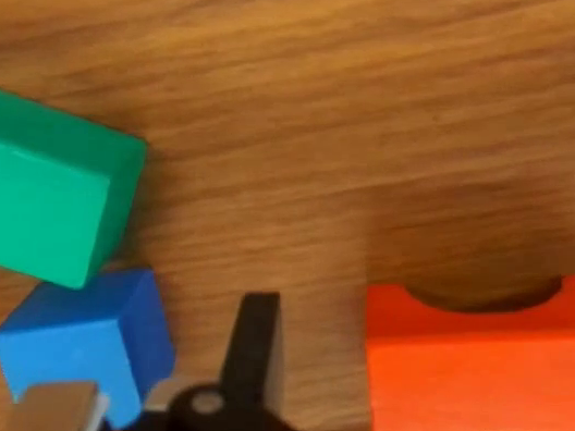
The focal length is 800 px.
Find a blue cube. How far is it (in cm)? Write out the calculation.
Location: (90, 333)
Opposite edges: (3, 371), (170, 339)
Apparent span = √((170 − 3)² + (371 − 339)²) = 170 px
Real span ≈ 4.1 cm
Depth = focal length × real span ÷ apparent span = 800 × 4.1 ÷ 170 = 19.3 cm
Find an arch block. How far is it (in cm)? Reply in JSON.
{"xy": [498, 383], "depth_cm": 18.5}
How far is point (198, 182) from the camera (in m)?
0.20
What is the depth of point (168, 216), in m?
0.20
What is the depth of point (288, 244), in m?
0.21
